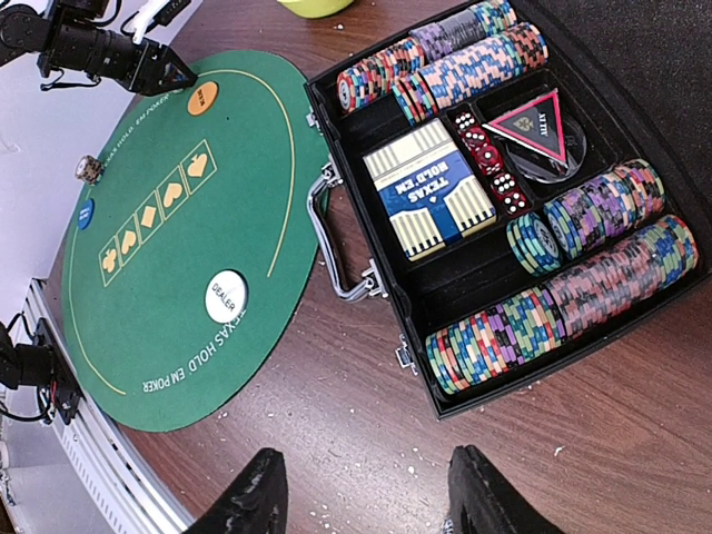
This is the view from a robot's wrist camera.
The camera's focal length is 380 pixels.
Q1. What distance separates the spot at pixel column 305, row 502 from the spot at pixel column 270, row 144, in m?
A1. approx 0.323 m

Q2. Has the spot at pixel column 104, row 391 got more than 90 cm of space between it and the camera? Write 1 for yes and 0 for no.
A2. 0

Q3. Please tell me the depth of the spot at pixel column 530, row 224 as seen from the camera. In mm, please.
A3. About 210 mm from the camera.

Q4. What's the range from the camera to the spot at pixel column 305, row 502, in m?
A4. Approximately 0.258 m.

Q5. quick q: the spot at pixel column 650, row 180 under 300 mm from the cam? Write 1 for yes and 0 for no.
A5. 1

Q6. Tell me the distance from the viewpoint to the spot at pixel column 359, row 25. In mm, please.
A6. 355 mm.

